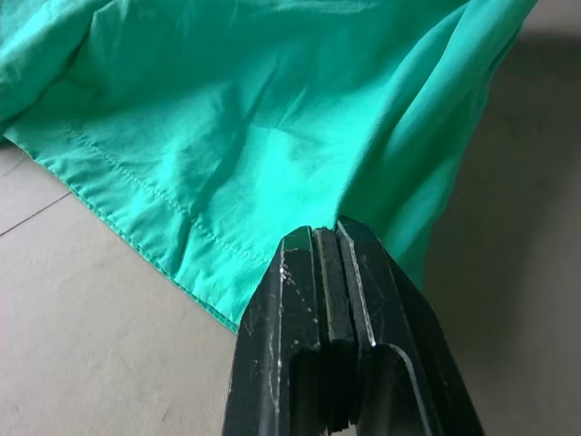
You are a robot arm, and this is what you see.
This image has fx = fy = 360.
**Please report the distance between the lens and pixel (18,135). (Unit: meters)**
0.186 m

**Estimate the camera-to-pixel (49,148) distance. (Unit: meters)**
0.177 m

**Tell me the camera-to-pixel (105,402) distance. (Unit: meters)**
0.123 m

